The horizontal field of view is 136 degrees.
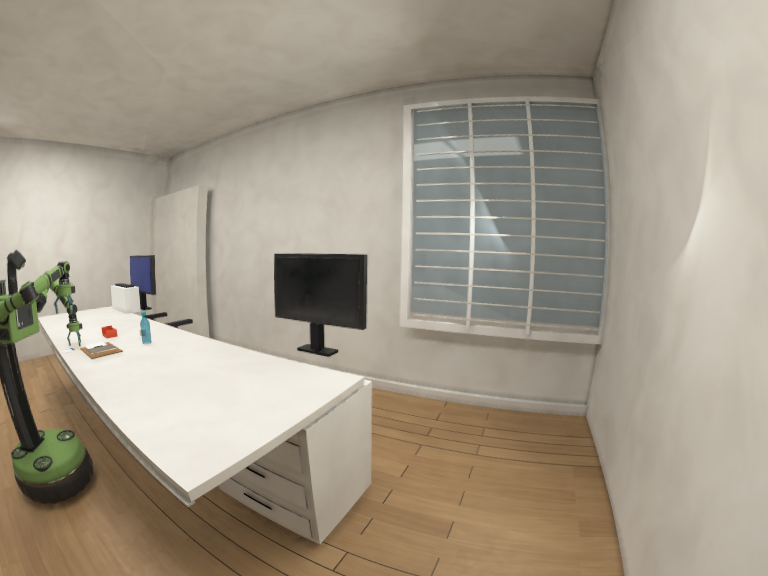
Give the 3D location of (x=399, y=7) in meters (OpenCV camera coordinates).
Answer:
(0.100, -1.817, 1.541)

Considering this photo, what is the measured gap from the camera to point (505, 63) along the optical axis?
82.76 inches

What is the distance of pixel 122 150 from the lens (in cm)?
350.7

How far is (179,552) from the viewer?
0.90m

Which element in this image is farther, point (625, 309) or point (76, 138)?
point (76, 138)

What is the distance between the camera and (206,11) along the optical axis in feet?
4.40

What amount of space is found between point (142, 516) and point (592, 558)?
7.197ft

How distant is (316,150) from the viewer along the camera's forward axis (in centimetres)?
313.5

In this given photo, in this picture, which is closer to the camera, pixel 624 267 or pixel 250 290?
pixel 624 267

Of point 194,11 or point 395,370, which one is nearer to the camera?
point 194,11

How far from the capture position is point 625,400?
1435mm

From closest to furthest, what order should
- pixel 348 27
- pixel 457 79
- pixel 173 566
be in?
1. pixel 173 566
2. pixel 348 27
3. pixel 457 79

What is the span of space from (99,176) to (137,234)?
1.15 meters

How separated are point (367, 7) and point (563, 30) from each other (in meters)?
1.36

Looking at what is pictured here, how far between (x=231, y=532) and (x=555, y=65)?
379.4 centimetres

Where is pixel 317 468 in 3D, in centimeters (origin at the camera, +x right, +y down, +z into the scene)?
(-25.2, 68.5, 108.0)

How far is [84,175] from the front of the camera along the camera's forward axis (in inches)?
118.27

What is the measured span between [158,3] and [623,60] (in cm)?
291.2

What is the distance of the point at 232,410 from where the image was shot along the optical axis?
3.341 feet

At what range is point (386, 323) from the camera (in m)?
2.99

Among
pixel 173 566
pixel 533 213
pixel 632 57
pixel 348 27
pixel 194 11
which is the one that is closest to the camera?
pixel 173 566

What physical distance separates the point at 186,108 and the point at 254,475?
11.861 feet

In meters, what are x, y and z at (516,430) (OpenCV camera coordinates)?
(1.013, 1.090, 2.169)
